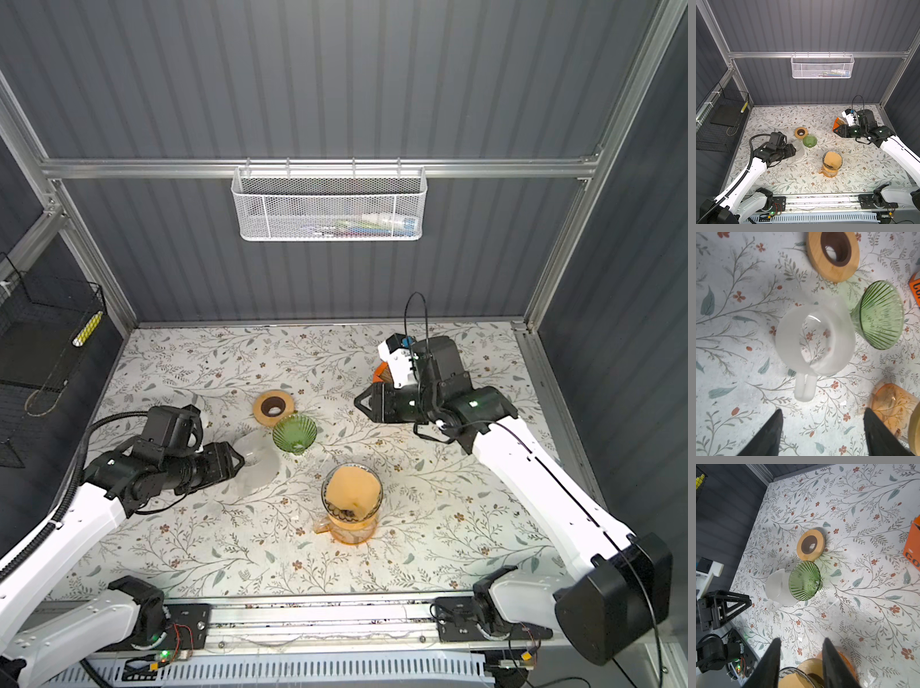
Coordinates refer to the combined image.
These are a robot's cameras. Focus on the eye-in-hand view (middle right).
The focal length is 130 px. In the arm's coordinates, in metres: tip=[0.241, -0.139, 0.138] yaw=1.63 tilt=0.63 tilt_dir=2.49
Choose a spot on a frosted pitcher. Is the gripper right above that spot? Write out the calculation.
Frosted pitcher: at (814, 340)
Spot straight below the gripper: (788, 377)
Gap right in the image ≈ 0.045 m
Gap up in the image ≈ 0.056 m
Image right, in the arm's axes = (cos(yaw), sin(yaw)) = (cos(1.63), sin(1.63)) = (-0.059, 0.998)
Image up, in the arm's axes = (-sin(yaw), cos(yaw)) = (-0.998, -0.059)
Move = gap right × image right + gap up × image up = 0.045 × (-0.059, 0.998) + 0.056 × (-0.998, -0.059) = (-0.059, 0.042) m
Goal = tip + move = (0.241, -0.139) + (-0.059, 0.042) = (0.182, -0.097) m
Length of the move = √((-0.059)² + 0.042²) = 0.072 m
Lined up (within 0.02 m)? 0.072 ≥ 0.02, so no
